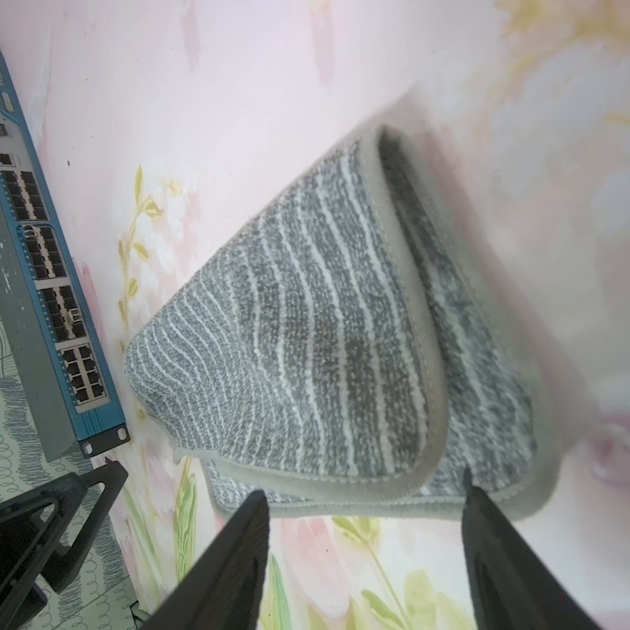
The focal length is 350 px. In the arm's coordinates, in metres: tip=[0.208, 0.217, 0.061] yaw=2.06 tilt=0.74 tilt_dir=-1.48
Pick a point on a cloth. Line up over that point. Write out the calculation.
Cloth: at (323, 368)
Spot straight below the gripper: (430, 451)
Gap right in the picture ≈ -0.046 m
Gap up in the picture ≈ 0.019 m
Picture right, in the arm's axes = (cos(yaw), sin(yaw)) = (cos(2.06), sin(2.06)) = (-0.470, 0.883)
Picture up, in the arm's axes = (-sin(yaw), cos(yaw)) = (-0.883, -0.470)
Move = gap right · picture right + gap up · picture up = -0.046 · (-0.470, 0.883) + 0.019 · (-0.883, -0.470) = (0.005, -0.050) m
Goal = tip + move = (0.208, 0.217) + (0.005, -0.050) = (0.213, 0.167) m
Length of the move = √(0.005² + (-0.050)²) = 0.050 m
Lined up before the move (within 0.02 m)? 0.050 ≥ 0.02, so no
